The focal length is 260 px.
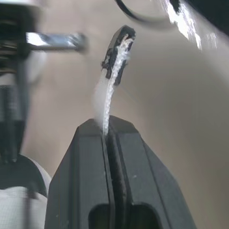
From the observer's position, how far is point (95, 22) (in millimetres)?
304

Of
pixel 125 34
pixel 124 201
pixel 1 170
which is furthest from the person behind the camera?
pixel 1 170

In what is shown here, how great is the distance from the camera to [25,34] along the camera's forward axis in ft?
0.52

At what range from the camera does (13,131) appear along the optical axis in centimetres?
15.9

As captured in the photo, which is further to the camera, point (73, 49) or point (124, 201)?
point (73, 49)

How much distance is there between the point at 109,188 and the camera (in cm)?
6.2

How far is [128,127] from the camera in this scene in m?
0.08

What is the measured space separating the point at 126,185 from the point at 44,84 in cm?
20.5

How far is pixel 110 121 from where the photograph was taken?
0.08 metres

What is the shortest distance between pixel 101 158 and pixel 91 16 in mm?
281

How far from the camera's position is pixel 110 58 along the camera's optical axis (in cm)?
8.5

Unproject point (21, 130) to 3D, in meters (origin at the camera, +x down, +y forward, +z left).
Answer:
(0.010, 0.161, 0.061)

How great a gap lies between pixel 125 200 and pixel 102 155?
1.3 centimetres

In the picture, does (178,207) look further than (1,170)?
No

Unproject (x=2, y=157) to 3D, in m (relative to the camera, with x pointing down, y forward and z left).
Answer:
(0.028, 0.161, 0.073)

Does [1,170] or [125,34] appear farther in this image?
[1,170]

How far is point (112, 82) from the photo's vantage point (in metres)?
0.08

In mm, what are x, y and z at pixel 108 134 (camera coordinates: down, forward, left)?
(6, 79, 2)

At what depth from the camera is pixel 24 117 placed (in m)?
0.16

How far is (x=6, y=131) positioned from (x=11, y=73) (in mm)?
41

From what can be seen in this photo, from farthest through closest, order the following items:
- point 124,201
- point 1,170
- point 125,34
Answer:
point 1,170
point 125,34
point 124,201
